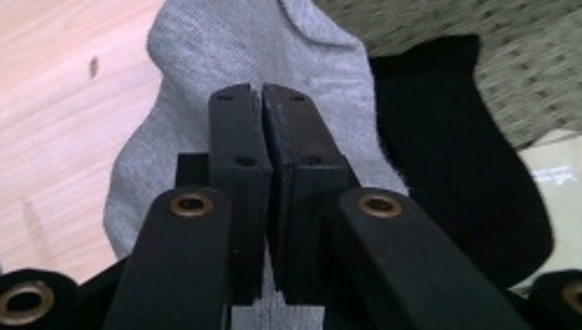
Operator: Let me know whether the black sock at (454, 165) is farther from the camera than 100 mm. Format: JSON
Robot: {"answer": true}
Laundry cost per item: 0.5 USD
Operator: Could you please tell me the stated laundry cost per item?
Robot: The stated laundry cost is 0.5 USD per item.
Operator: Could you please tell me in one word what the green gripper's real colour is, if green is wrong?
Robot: Black
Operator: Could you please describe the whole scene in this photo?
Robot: A black two-fingered gripper reaches in from the bottom of the view, with its fingers close together over a piece of grey fabric. A black piece of fabric lies to the right. Beneath them are a light wood-look surface on the left and a patterned greyish material at the upper right.
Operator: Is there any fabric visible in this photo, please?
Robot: Yes, there is fabric visible in the photo.
